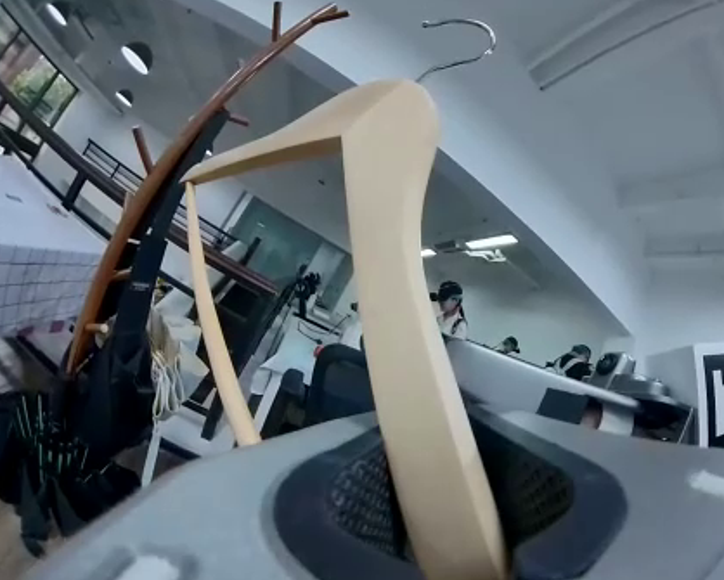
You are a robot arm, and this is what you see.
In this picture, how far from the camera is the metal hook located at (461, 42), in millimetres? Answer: 1405
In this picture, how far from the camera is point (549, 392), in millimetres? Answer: 103
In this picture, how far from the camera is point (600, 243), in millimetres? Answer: 1763
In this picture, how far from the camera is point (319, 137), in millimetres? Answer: 135
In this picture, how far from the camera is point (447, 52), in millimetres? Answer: 1399
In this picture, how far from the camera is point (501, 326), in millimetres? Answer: 4154
